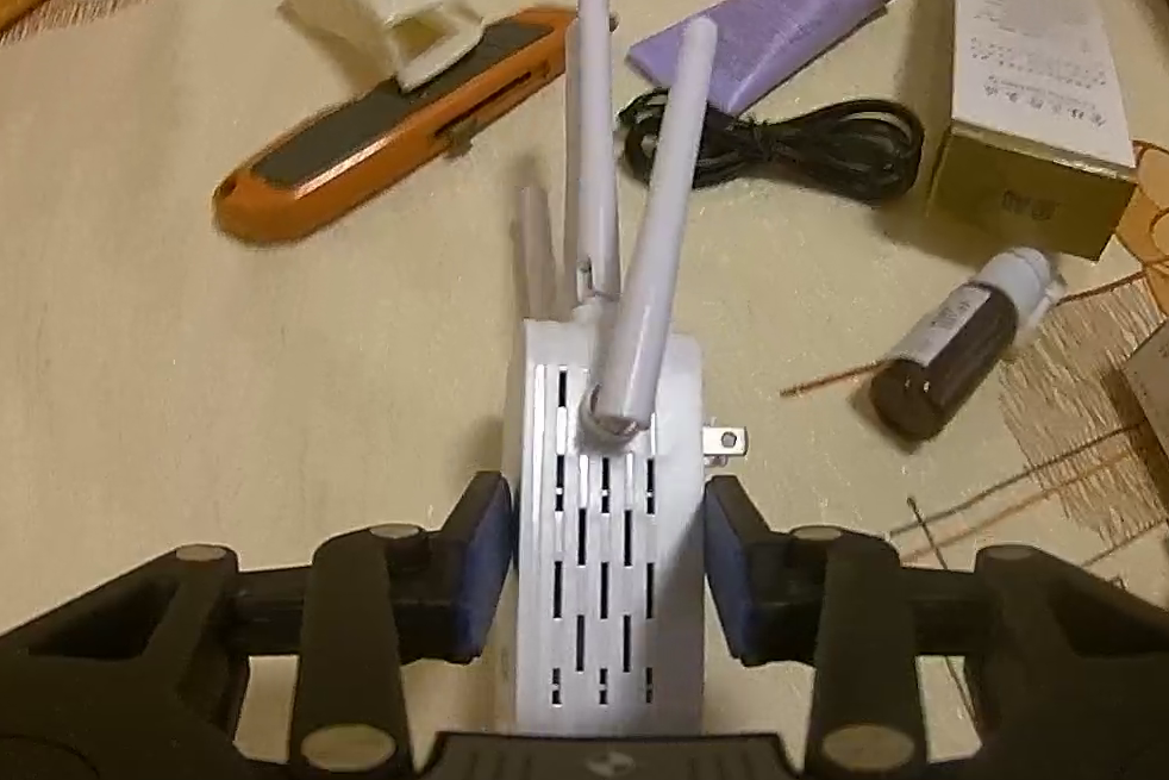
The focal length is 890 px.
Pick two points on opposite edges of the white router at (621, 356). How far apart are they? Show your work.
Actual size ≈ 3.1 cm
Endpoints: (518, 354), (700, 358)
Size in the image = √((700 − 518)² + (358 − 354)²) = 182 px
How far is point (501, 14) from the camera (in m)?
0.320
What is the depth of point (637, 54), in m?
0.303
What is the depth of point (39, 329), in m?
0.240
